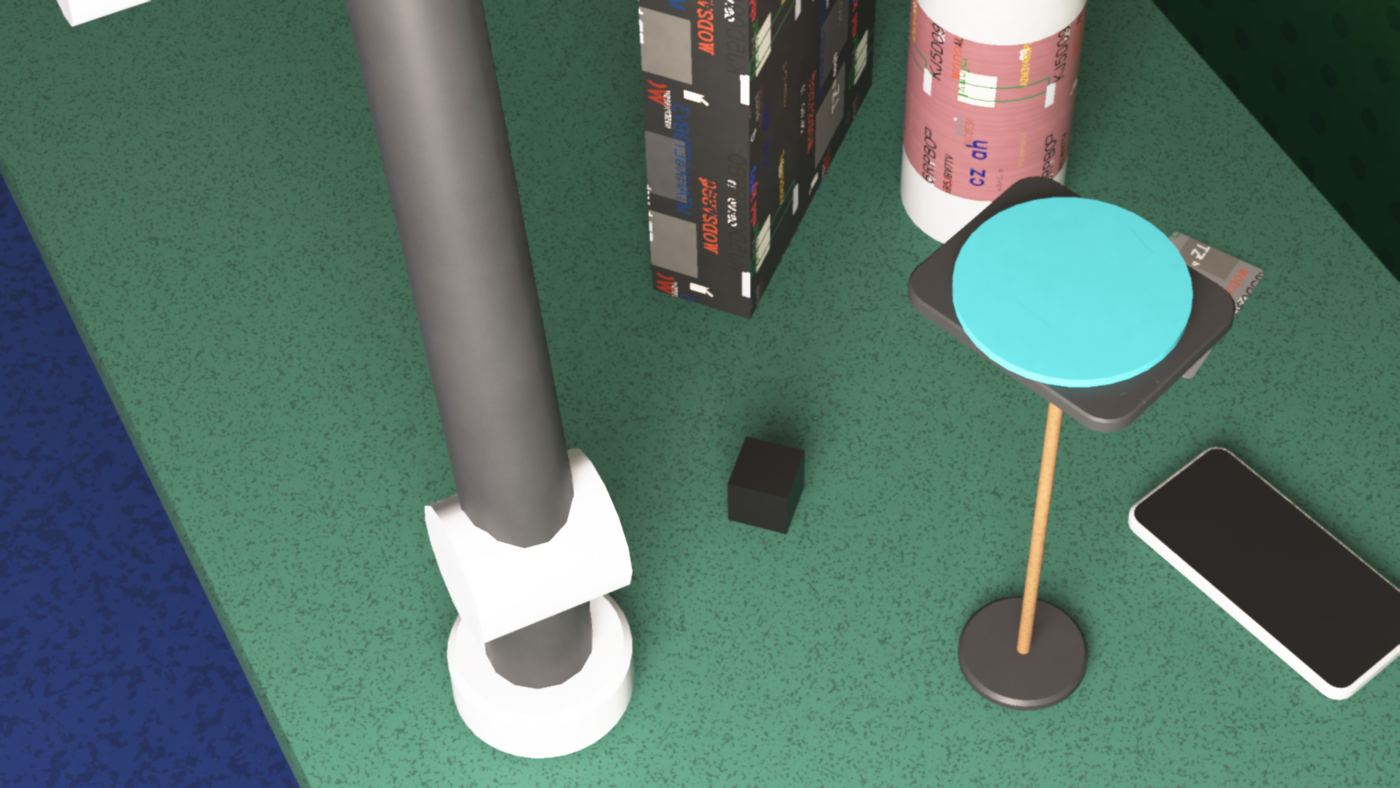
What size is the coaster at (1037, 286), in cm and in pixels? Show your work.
True size: about 9.5 cm
Edge pixels: (953, 274), (1190, 308)
Size in the image = sqrt((1190 - 953)^2 + (308 - 274)^2) = 239 px
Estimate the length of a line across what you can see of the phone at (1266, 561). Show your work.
True size: about 14.2 cm
Edge pixels: (1169, 478), (1387, 664)
Size in the image = sqrt((1387 - 1169)^2 + (664 - 478)^2) = 287 px
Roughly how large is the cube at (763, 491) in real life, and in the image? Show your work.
True size: about 4.2 cm
Edge pixels: (755, 526), (776, 444)
Size in the image = sqrt((776 - 755)^2 + (526 - 444)^2) = 85 px
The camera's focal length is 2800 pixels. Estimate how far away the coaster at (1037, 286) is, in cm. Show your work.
Depth = focal length * true size / size in the image = 2800 * 9.5 / 239 = 111.3 cm
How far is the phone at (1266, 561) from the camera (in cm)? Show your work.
Depth = focal length * true size / size in the image = 2800 * 14.2 / 287 = 138.5 cm
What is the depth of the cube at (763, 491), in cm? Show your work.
Depth = focal length * true size / size in the image = 2800 * 4.2 / 85 = 138.4 cm
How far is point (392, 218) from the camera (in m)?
1.518
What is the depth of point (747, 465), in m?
1.374
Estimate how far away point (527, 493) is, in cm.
119.2
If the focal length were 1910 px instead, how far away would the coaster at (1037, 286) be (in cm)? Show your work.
Depth = focal length * true size / size in the image = 1910 * 9.5 / 239 = 75.9 cm
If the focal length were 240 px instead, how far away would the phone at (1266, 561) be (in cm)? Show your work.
Depth = focal length * true size / size in the image = 240 * 14.2 / 287 = 11.9 cm
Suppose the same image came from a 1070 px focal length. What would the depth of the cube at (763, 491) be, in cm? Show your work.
Depth = focal length * true size / size in the image = 1070 * 4.2 / 85 = 52.9 cm
